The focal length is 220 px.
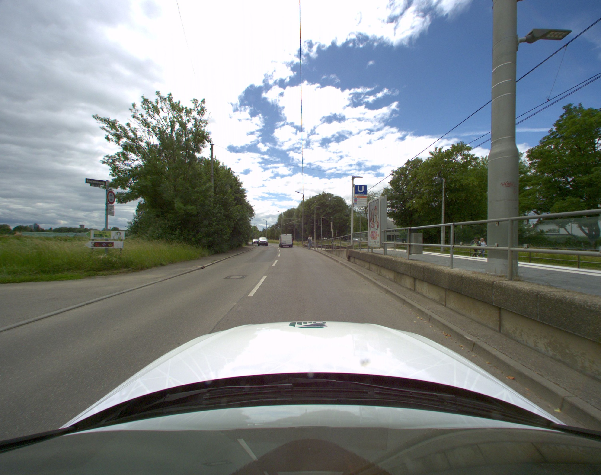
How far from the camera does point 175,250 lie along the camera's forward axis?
12.9 meters

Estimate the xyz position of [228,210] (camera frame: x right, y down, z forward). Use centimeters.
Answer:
(-831, -275, 2468)

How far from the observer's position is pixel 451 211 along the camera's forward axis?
26.7 meters

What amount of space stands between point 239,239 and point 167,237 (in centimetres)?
1202

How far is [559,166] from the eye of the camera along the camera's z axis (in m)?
20.9

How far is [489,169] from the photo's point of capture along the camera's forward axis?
145 inches

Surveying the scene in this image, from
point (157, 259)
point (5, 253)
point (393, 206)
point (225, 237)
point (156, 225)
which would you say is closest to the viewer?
point (5, 253)

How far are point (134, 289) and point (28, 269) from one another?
4.58m

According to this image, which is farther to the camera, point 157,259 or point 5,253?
point 157,259

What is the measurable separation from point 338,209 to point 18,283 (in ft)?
219

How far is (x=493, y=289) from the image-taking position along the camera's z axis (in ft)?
10.4

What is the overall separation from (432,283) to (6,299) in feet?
32.5

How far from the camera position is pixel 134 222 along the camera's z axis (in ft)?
65.8

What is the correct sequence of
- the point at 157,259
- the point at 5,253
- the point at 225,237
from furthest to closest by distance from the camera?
the point at 225,237 → the point at 157,259 → the point at 5,253

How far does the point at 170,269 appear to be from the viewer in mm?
10594

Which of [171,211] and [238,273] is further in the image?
[171,211]

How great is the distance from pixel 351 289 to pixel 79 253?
10522 millimetres

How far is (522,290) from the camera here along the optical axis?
108 inches

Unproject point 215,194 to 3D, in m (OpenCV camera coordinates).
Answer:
(-9.15, -4.20, 23.00)

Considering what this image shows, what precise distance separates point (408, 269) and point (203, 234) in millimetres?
16195

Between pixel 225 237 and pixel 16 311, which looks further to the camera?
pixel 225 237

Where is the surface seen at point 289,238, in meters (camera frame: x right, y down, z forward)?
(-2.31, 0.37, 32.85)

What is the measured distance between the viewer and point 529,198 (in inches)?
917
